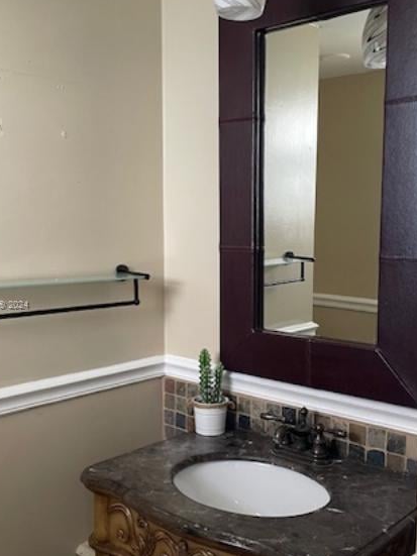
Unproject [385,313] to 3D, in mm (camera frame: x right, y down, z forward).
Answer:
(423, 85, 1544)

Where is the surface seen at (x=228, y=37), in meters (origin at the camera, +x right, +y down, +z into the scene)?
(0.06, -0.66, 1.81)

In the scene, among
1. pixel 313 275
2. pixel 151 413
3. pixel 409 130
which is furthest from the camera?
pixel 151 413

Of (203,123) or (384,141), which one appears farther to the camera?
(203,123)

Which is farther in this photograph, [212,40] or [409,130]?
[212,40]

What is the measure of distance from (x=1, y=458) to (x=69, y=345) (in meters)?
0.35

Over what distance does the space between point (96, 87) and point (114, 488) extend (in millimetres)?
1085

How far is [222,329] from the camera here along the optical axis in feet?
6.22

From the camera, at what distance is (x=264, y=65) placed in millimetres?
1768

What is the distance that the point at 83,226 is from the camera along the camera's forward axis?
1.83 metres

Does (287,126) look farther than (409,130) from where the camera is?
Yes

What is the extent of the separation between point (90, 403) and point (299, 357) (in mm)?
632

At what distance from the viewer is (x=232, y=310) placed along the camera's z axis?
6.10 ft

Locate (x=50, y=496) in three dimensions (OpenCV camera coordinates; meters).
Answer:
(-0.44, 0.62, 1.80)

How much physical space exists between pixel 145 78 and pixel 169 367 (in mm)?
896

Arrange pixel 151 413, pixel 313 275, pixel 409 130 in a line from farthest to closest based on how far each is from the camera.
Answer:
1. pixel 151 413
2. pixel 313 275
3. pixel 409 130

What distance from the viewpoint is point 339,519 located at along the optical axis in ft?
4.33

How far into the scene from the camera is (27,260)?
1710mm

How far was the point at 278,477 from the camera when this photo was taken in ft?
5.39

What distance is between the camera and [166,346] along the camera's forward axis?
6.85 feet

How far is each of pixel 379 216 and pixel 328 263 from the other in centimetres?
20

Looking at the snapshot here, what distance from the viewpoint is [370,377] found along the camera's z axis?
1577 mm

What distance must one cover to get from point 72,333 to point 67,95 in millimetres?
652
